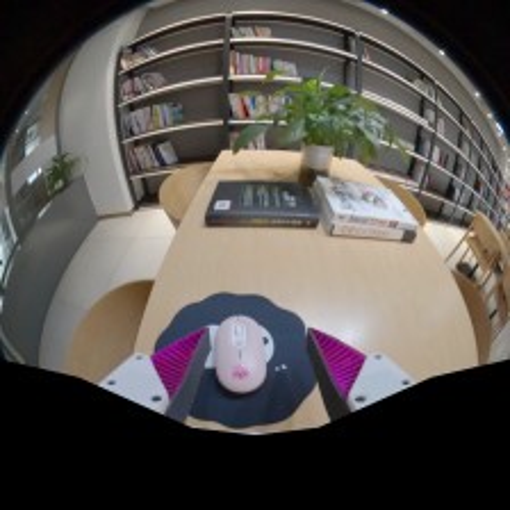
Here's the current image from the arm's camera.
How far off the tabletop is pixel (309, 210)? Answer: 3.0 centimetres.
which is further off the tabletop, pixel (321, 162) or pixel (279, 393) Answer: Pixel (321, 162).
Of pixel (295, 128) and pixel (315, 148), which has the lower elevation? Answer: Pixel (315, 148).
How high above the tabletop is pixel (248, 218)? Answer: 2.2 centimetres.
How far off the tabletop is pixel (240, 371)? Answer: 3.9 centimetres.
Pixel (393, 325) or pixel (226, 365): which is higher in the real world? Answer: Pixel (226, 365).
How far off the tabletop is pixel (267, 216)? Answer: 2.7 centimetres.
